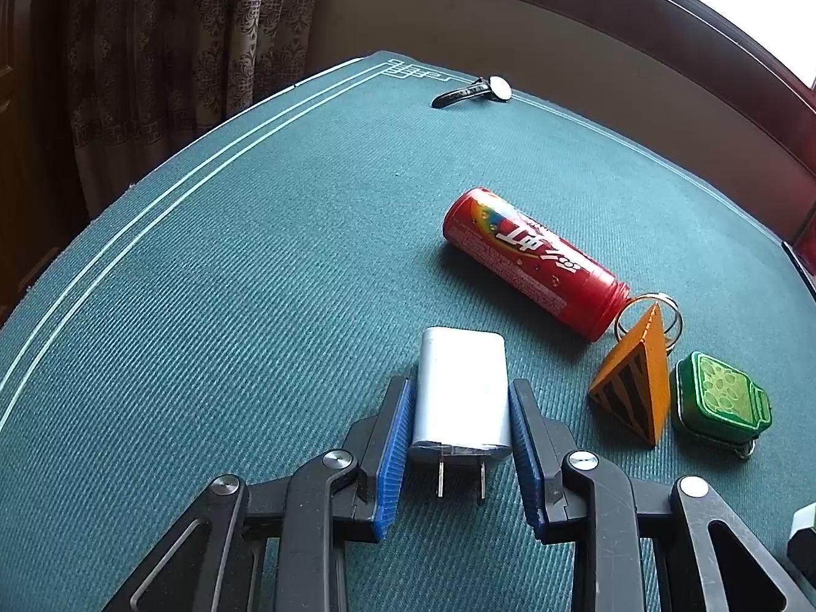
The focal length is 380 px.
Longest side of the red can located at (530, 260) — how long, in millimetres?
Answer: 89 mm
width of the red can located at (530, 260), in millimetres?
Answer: 31 mm
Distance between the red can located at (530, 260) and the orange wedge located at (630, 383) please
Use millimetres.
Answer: 67 mm
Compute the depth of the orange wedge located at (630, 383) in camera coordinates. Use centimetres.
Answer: 13.1 cm
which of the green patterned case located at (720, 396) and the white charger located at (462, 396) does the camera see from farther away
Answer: the green patterned case
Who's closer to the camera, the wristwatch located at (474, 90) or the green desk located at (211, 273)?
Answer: the green desk
